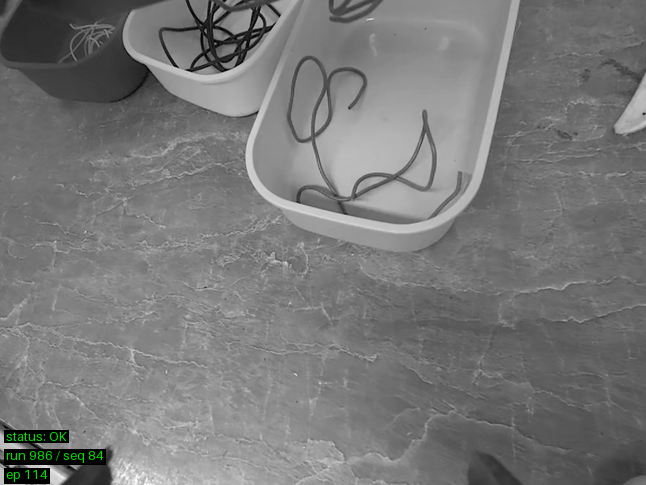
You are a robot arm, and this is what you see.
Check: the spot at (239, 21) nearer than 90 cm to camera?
Yes
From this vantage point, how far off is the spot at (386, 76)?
38.2 cm
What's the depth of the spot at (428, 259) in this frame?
31.6 cm
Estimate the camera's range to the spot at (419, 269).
31.5 cm
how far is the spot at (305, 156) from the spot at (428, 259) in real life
13.2 cm
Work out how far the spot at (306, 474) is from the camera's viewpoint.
27.6 cm
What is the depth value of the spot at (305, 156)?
36.1 cm
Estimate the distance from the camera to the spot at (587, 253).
30.0 cm
